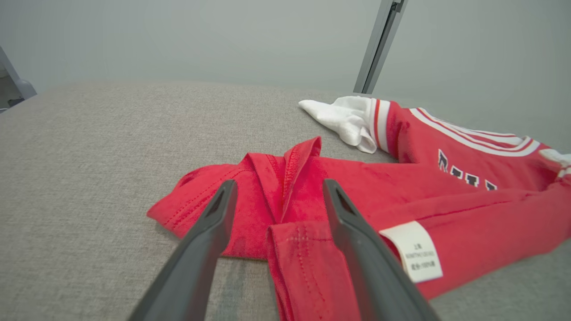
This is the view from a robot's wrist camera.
Need the farther of pixel (55,211) and pixel (493,268) from the camera. pixel (55,211)
Depth reading at pixel (384,62)? Report lengths in inches. Roughly is fine. 24
How far is pixel (51,111) from me, looking through this camera? Report lengths in inches. Roughly is fine. 10
Compute the depth of pixel (452,77) in camera coordinates. Report lengths in inches. Roughly is fine. 25
